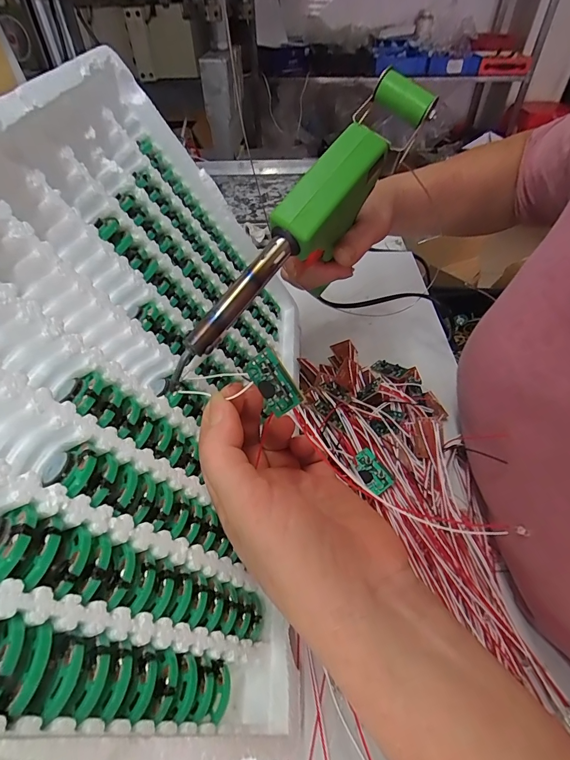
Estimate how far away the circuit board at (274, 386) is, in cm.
17.3
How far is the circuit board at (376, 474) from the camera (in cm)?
25.4
